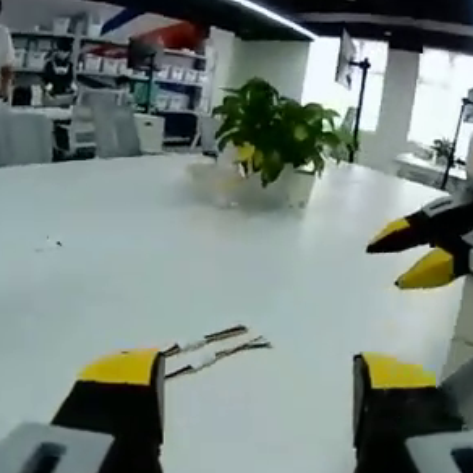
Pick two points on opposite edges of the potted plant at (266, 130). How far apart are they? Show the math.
True size: about 32.7 cm
Opposite edges: (222, 102), (324, 166)
Size in pixels = sqrt((324 - 222)^2 + (166 - 102)^2) = 120 px
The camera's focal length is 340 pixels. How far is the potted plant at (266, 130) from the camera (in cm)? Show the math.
Distance from the camera = focal length * true size / size in pixels = 340 * 32.7 / 120 = 92.7 cm
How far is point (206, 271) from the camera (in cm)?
54.5
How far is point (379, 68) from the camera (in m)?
5.497
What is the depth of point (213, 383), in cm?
31.6
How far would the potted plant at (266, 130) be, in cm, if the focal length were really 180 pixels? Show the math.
Distance from the camera = focal length * true size / size in pixels = 180 * 32.7 / 120 = 49.1 cm
